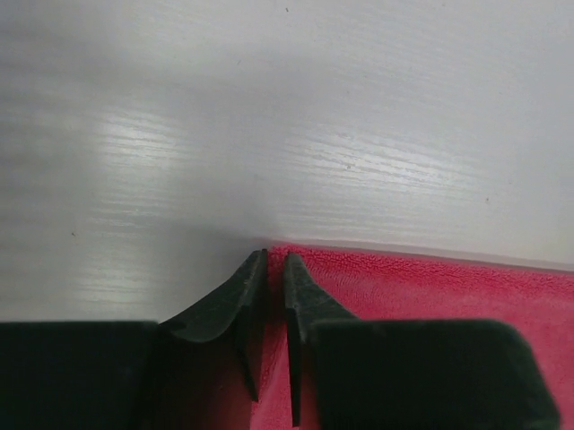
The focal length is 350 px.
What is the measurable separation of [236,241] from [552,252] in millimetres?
167

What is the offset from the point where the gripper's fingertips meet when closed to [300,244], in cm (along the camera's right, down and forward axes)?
(1.0, -0.6, 0.3)

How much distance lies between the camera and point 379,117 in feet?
0.483

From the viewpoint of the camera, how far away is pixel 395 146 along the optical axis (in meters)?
0.152

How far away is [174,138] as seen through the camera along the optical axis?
13.2 cm

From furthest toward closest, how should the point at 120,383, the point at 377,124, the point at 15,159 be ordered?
the point at 377,124 → the point at 15,159 → the point at 120,383

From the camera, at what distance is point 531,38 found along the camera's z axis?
15.4 centimetres

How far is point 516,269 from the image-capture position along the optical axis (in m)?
0.177

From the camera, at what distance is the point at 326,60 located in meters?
0.137

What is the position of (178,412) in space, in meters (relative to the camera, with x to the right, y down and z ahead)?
(-0.015, 0.026, 0.046)

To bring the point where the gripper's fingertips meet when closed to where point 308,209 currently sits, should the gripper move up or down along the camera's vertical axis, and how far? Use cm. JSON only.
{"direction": "up", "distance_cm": 2.1}

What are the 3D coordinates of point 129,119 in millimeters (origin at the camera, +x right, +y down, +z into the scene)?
(-58, -37, 127)

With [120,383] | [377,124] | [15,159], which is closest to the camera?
[120,383]

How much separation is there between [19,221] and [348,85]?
135 millimetres

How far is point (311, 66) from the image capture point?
0.137 m

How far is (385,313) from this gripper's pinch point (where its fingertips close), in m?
0.058

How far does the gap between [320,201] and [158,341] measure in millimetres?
117

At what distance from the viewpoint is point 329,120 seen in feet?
0.469

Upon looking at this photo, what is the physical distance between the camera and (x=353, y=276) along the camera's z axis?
156 millimetres

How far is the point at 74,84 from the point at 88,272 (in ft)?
0.229

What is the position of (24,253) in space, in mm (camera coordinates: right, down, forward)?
(-99, 13, 130)

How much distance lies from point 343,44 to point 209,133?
0.063 meters

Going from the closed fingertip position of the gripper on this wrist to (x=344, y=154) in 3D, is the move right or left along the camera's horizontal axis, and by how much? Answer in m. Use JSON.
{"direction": "right", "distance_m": 0.029}

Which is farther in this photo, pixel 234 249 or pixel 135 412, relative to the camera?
pixel 234 249

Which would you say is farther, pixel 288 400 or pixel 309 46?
pixel 288 400

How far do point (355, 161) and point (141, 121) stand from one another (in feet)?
0.283

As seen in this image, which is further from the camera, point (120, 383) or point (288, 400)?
point (288, 400)
